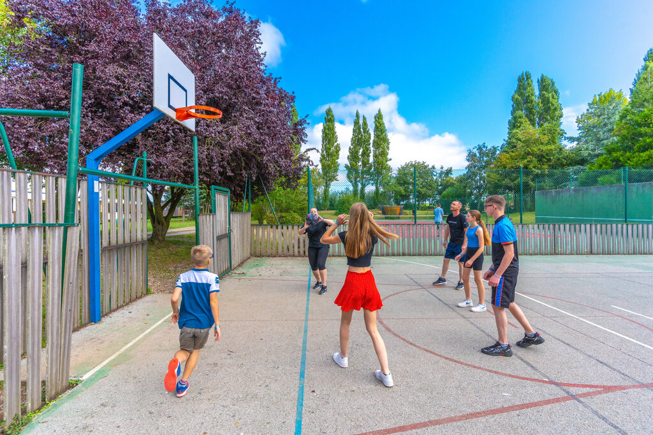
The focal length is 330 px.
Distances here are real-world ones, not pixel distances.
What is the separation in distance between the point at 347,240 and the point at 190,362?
1664 mm

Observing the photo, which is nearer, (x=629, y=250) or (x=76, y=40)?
(x=76, y=40)

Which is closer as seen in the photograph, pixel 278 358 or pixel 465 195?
pixel 278 358

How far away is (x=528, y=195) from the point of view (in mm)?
13391

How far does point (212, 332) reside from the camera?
4262 mm

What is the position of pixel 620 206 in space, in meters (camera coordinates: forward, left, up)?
(13.09, -11.51, 0.45)

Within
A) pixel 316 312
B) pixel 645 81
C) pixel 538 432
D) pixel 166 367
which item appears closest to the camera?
pixel 538 432

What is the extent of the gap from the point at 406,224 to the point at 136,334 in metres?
9.40

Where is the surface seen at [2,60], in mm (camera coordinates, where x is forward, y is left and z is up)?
(10195, 9879, 4798)

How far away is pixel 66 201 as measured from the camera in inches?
110

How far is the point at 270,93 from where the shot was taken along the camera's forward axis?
11961mm

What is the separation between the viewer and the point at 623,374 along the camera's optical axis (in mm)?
3105

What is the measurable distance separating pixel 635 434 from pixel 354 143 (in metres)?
42.8

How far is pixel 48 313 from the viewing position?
8.49ft

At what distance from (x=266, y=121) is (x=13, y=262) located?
941 centimetres

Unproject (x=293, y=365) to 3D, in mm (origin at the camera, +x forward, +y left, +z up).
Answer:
(3338, 328, -1482)

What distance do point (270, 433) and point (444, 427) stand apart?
1224 millimetres

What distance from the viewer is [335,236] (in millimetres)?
3236

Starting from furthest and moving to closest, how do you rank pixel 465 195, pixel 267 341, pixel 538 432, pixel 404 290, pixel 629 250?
1. pixel 465 195
2. pixel 629 250
3. pixel 404 290
4. pixel 267 341
5. pixel 538 432

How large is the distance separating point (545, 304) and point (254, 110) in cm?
955

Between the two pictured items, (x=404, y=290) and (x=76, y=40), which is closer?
(x=404, y=290)

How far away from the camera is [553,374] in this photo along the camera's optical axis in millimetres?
3111

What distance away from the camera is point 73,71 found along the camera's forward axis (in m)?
2.83
